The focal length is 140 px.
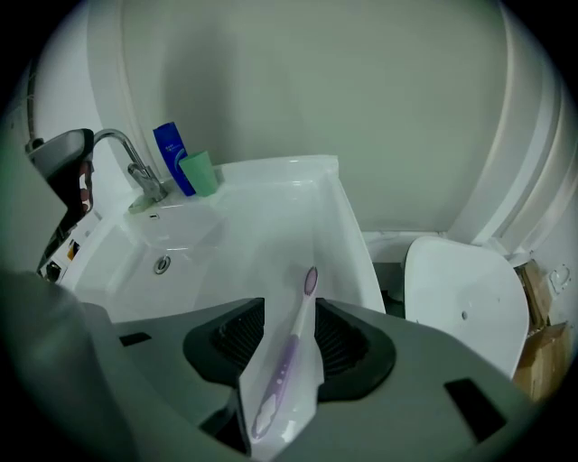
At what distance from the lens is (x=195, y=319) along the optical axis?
55 millimetres

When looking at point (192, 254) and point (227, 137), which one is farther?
point (227, 137)

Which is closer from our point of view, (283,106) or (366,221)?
(283,106)

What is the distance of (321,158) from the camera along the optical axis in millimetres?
281

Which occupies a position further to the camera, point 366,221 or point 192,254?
point 366,221

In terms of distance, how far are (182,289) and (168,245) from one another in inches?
6.63

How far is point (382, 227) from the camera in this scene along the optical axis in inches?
22.59

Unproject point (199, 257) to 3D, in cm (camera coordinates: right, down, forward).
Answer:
(-23.9, 7.4, 31.9)

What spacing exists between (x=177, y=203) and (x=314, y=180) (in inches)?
13.83

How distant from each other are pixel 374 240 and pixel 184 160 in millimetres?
702

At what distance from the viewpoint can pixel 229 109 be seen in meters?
0.312

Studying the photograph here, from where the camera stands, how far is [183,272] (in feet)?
0.987

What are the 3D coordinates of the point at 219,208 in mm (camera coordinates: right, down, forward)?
(-167, -50, 299)

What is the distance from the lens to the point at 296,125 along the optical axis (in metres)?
0.344

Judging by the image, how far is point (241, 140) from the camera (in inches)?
15.17

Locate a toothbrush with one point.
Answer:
[293, 347]

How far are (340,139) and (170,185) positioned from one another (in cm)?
53.3

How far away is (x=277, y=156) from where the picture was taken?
1.372ft
